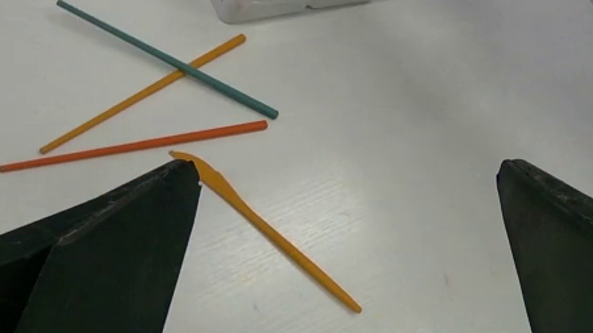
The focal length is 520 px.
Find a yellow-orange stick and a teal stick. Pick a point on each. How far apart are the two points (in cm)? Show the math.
Yellow-orange stick: at (212, 178), depth ≈ 39.2 cm
Teal stick: at (224, 88), depth ≈ 42.3 cm
Difference in the image plane ≈ 7.0 cm
Depth difference = 42.3 − 39.2 = 3.1 cm
Distance = √(difference in the image plane² + depth difference²) = √(7.0² + 3.1²) = 7.7 cm
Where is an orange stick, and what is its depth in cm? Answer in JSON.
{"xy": [233, 130], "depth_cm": 41.5}
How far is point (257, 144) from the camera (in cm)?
42.2
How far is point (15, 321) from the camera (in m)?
0.074
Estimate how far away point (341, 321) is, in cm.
38.6
